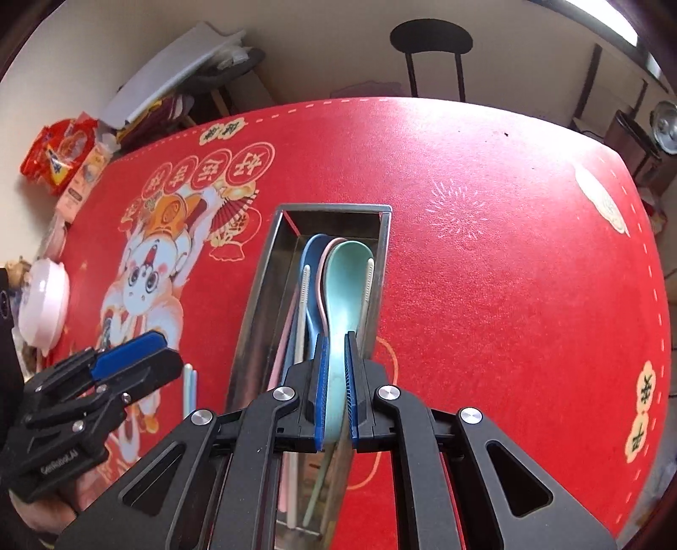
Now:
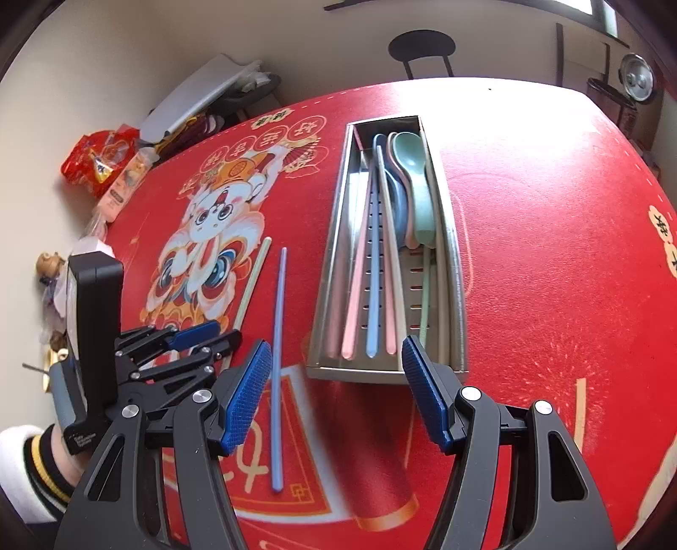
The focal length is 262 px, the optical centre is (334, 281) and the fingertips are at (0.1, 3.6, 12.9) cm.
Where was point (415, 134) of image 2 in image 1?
[367, 247]
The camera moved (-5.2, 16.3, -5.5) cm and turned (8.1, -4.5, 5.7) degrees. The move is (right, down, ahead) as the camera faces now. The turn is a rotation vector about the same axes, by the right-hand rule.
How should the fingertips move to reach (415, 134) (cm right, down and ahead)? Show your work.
Same point in image 1: (367, 247)
Lens distortion: too large to triangulate
Depth: about 25.0 cm
Right of the camera: about 9.1 cm
Down from the camera: about -16.4 cm
Offset = (right, down, depth) - fingertips = (9.1, -16.4, 25.0) - (0.1, 3.6, 12.9) = (9.0, -20.0, 12.1) cm
Between the fingers? no
